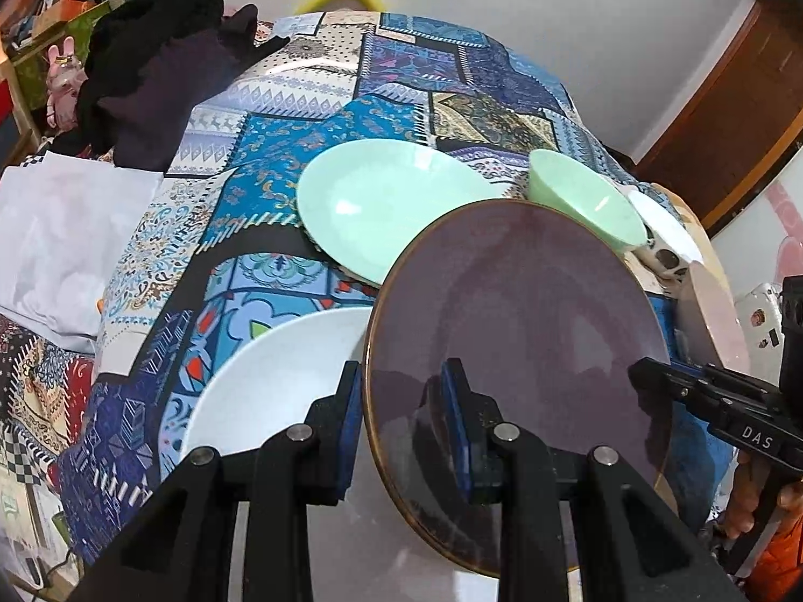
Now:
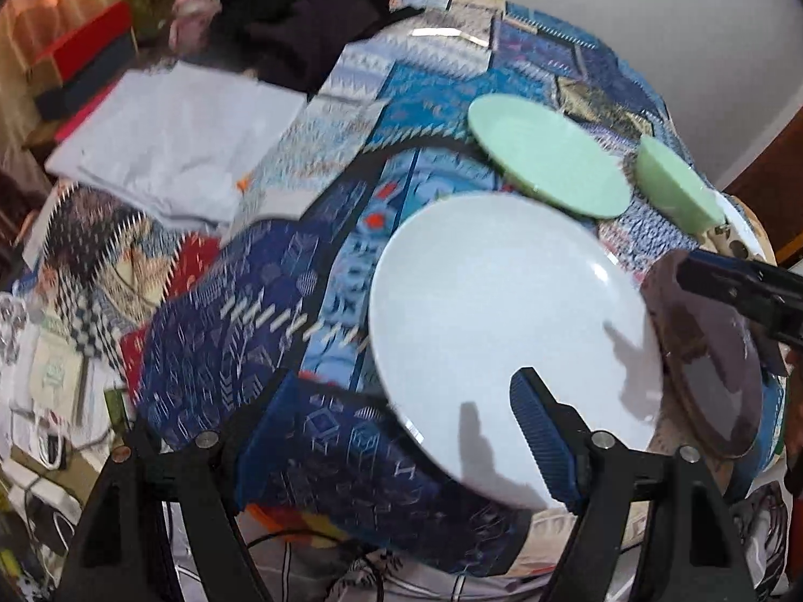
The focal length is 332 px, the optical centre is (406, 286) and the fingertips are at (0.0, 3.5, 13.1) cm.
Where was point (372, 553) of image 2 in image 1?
out of view
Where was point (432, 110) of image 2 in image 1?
[262, 188]
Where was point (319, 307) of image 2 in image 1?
[159, 483]
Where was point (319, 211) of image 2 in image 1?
[145, 360]
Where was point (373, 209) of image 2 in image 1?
[194, 351]
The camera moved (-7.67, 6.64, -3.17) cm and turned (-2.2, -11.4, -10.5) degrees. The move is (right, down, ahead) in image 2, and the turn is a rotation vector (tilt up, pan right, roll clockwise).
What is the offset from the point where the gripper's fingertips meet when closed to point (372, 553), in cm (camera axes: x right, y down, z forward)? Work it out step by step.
Match in image 1: out of view, so can't triangulate
Estimated depth ~ 20.0 cm
Right of the camera ~ -2.7 cm
Down from the camera ~ 21.3 cm
Offset = (right, down, depth) - fingertips = (-2.7, 21.3, 20.0) - (0.0, 3.5, 13.1) = (-2.7, 17.8, 6.9) cm
Between the fingers? no
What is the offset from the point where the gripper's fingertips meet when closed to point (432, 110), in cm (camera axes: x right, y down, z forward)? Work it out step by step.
Match in image 1: (262, 188)
Lens distortion: too large to triangulate
Estimated depth ~ 29.4 cm
Right of the camera ~ 2.6 cm
Down from the camera ~ -17.4 cm
Offset = (right, down, depth) - fingertips = (2.6, -17.4, 29.4) - (0.0, 3.5, 13.1) = (2.6, -20.9, 16.3) cm
Between the fingers? no
